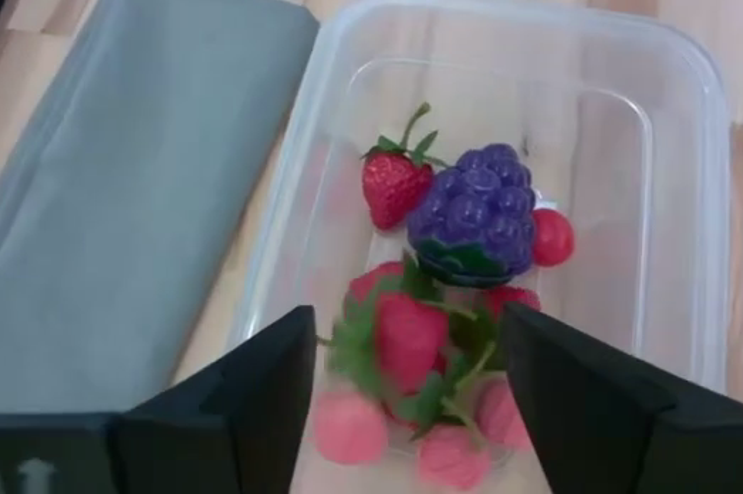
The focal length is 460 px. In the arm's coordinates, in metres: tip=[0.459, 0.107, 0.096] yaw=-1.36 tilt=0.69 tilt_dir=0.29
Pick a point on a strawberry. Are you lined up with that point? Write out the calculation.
Strawberry: pixel (409, 337)
Going straight down, the gripper lands at: (402, 345)
Offset right in the picture ≈ 0.003 m
Offset up in the picture ≈ 0.003 m
Picture right, in the arm's axes = (cos(yaw), sin(yaw)) = (cos(-1.36), sin(-1.36)) = (0.209, -0.978)
Picture up, in the arm's axes = (-sin(yaw), cos(yaw)) = (0.978, 0.209)
Move = offset right × picture right + offset up × picture up = 0.003 × (0.209, -0.978) + 0.003 × (0.978, 0.209) = (0.004, -0.002) m
Target = tip + move = (0.459, 0.107) + (0.004, -0.002) = (0.463, 0.105) m
Length of the move = √(0.004² + (-0.002)²) = 0.004 m
Lined up (within 0.02 m)? 0.004 < 0.02, so yes
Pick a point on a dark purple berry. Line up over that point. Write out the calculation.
Dark purple berry: pixel (475, 215)
Going straight down, the gripper lands at: (402, 345)
Offset right in the picture ≈ 0.026 m
Offset up in the picture ≈ 0.045 m
Picture right, in the arm's axes = (cos(yaw), sin(yaw)) = (cos(-1.36), sin(-1.36)) = (0.209, -0.978)
Picture up, in the arm's axes = (-sin(yaw), cos(yaw)) = (0.978, 0.209)
Move = offset right × picture right + offset up × picture up = 0.026 × (0.209, -0.978) + 0.045 × (0.978, 0.209) = (0.049, -0.016) m
Target = tip + move = (0.459, 0.107) + (0.049, -0.016) = (0.508, 0.091) m
Length of the move = √(0.049² + (-0.016)²) = 0.052 m
Lined up to begin with (within 0.02 m)? 0.052 ≥ 0.02, so no
